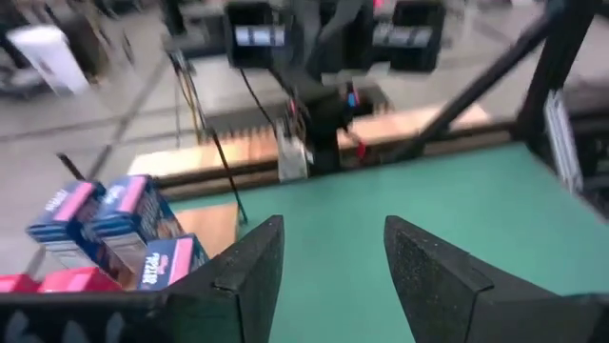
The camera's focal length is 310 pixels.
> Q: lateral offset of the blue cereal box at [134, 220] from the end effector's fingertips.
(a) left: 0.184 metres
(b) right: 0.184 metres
(a)
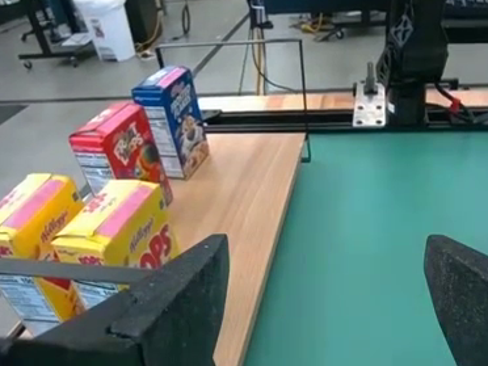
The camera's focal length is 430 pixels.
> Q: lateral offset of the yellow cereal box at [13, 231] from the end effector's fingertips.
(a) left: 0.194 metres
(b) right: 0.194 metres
(a)
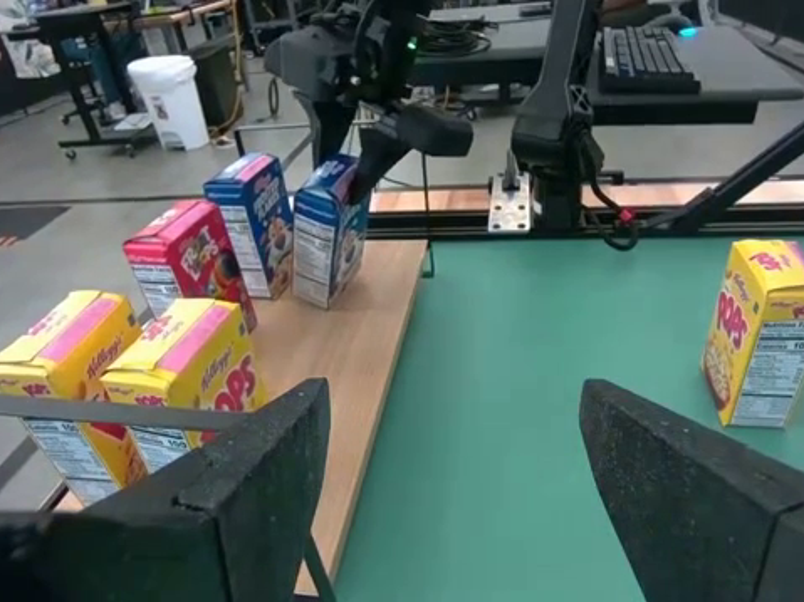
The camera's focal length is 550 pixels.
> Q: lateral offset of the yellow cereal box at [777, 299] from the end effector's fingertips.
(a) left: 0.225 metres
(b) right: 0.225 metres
(b)
